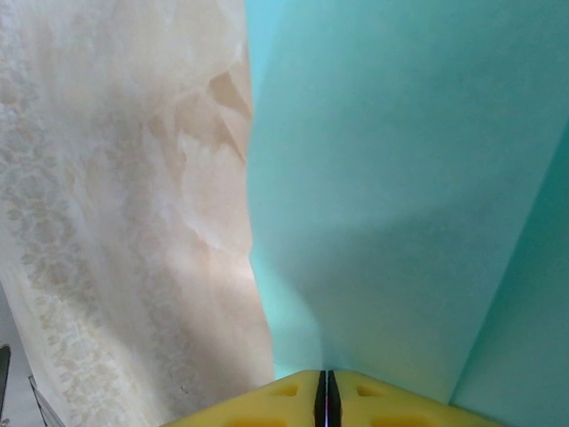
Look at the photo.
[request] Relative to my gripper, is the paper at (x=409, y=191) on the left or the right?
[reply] right
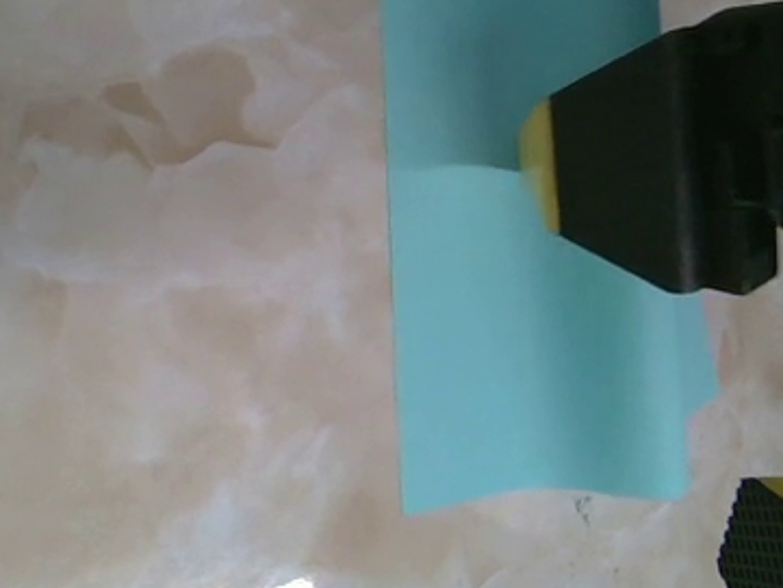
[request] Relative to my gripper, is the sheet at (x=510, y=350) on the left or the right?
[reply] right
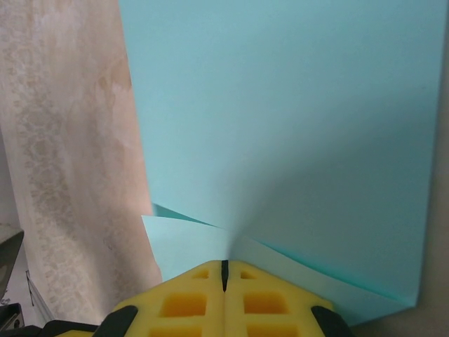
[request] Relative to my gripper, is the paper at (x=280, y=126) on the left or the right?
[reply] right
